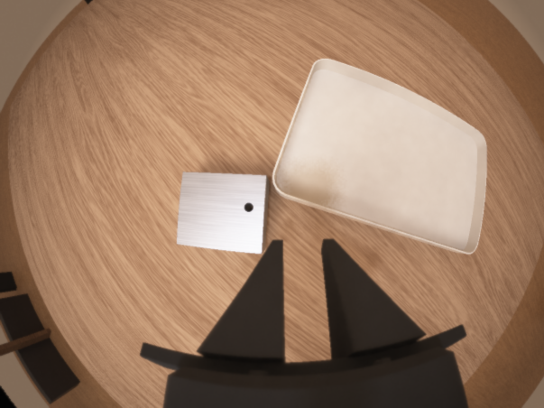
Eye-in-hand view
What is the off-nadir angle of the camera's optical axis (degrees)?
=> 6 deg
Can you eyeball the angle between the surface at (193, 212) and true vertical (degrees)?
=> 90 deg
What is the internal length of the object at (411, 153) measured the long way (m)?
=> 0.25 m
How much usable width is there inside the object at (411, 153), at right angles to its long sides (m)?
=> 0.16 m
